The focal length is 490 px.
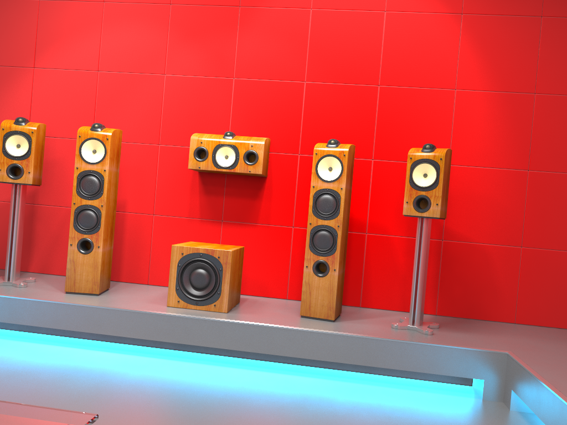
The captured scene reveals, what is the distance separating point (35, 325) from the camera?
2.75 metres

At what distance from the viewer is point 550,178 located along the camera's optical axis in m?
3.17

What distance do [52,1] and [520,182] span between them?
352 centimetres

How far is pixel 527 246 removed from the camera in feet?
10.4

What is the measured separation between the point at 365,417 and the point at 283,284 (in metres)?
1.36

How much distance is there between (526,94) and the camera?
10.5ft

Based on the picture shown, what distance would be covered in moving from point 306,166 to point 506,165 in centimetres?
131

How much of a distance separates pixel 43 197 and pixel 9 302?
3.44 ft

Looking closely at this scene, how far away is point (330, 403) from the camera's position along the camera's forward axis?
7.38 ft

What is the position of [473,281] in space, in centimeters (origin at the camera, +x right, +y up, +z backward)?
(125, -45, -323)

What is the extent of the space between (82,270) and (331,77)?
2.03m

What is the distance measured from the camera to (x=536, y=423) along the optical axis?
2.22 meters

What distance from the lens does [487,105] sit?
3.22 m

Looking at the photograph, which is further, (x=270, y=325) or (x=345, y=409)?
(x=270, y=325)

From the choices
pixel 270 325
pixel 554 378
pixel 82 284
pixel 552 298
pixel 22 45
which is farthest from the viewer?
pixel 22 45

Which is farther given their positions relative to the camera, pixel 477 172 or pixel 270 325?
pixel 477 172

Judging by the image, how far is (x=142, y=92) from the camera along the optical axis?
3502mm

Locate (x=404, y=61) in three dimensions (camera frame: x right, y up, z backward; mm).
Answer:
(808, 1012, -3281)

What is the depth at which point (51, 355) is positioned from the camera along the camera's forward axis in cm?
259

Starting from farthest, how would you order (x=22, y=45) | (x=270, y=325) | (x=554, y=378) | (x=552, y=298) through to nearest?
(x=22, y=45)
(x=552, y=298)
(x=270, y=325)
(x=554, y=378)

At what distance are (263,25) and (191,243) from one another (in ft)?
5.19

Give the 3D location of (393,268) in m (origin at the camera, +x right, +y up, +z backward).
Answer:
(0.74, -0.38, -3.29)

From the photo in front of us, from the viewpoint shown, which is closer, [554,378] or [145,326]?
[554,378]
